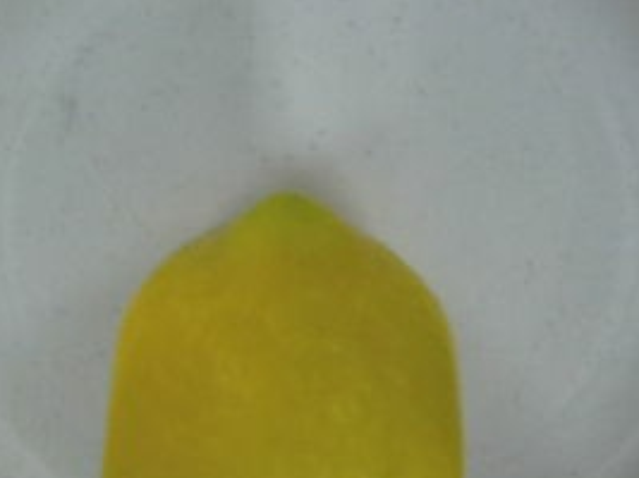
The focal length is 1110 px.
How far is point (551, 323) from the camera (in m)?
0.205
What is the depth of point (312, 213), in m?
0.183
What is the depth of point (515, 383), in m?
0.209
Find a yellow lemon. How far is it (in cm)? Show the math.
Location: (283, 438)
Opposite edges: (107, 447), (460, 469)
Apparent size = sqrt((460 - 107)^2 + (469 - 447)^2) = 354 px
Actual size ≈ 5.3 cm
Distance = focal length * actual size / apparent size = 1110 * 5.3 / 354 = 16.6 cm
